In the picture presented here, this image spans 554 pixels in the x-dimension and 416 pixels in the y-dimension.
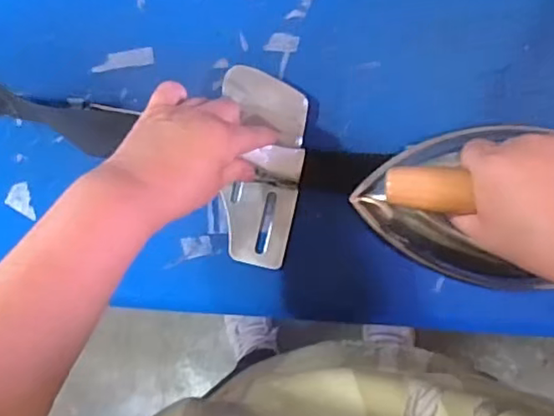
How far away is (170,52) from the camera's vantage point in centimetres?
55.7

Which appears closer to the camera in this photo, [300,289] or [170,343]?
[300,289]

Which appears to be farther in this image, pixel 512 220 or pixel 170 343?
pixel 170 343

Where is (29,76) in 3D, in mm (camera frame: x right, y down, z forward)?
(-232, -123, 565)

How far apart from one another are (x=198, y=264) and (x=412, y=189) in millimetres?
218

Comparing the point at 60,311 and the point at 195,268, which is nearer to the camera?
the point at 60,311

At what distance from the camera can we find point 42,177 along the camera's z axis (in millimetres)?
569

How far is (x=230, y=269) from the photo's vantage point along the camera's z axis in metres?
0.540

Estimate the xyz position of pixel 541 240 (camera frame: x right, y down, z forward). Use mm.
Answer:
(156, 19, 363)

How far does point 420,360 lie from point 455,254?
12.1cm

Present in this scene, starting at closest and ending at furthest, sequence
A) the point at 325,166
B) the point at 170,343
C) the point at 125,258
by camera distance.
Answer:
1. the point at 125,258
2. the point at 325,166
3. the point at 170,343

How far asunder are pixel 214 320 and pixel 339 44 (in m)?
0.898

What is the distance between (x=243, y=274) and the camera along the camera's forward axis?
0.538 metres

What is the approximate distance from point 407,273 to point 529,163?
0.596ft

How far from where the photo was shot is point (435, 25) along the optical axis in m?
0.532

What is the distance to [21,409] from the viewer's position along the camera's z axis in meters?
0.340

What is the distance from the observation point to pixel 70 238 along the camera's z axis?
37.1 cm

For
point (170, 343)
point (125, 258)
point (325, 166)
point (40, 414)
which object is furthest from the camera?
point (170, 343)

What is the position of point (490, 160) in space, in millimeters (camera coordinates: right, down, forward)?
(133, -30, 381)

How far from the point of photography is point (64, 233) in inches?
14.60

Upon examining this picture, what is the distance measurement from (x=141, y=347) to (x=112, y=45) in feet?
2.988

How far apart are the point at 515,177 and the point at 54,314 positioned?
0.286 meters

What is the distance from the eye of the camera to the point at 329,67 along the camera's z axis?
0.541 metres
